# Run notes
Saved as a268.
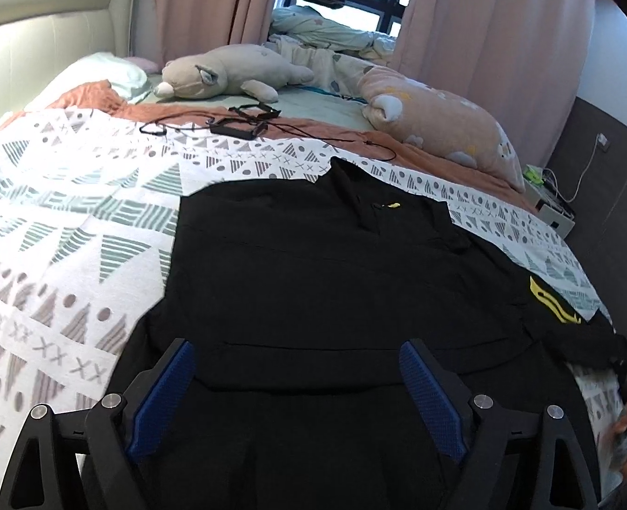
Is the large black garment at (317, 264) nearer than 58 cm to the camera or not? Yep
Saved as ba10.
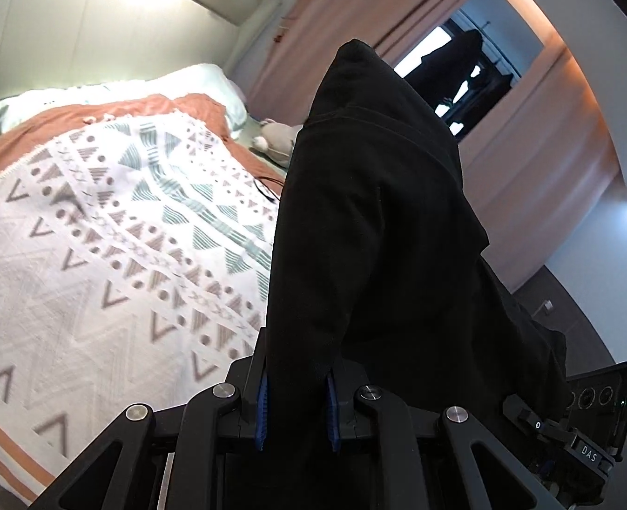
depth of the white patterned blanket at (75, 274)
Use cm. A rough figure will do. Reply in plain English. I'd estimate 28 cm.
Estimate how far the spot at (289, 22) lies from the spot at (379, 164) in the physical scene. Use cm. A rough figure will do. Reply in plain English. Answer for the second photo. Roughly 168 cm in a straight line.
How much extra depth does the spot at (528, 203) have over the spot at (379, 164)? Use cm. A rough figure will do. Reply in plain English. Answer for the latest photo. The spot at (528, 203) sits 148 cm further back.
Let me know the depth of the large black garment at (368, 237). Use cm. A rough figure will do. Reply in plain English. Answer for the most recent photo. I'd say 9 cm.
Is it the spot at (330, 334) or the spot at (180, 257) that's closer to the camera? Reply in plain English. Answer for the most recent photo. The spot at (330, 334), it seems.
